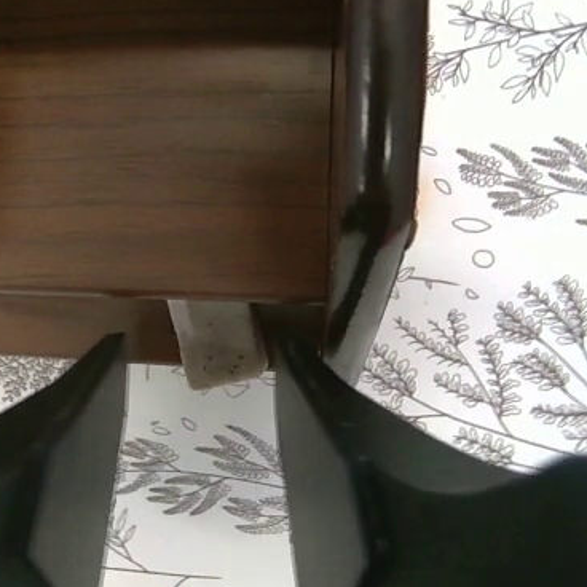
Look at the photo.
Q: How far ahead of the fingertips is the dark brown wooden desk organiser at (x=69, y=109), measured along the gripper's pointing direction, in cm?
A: Around 2.1 centimetres to go.
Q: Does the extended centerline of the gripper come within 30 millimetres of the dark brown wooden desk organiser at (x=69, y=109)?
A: No
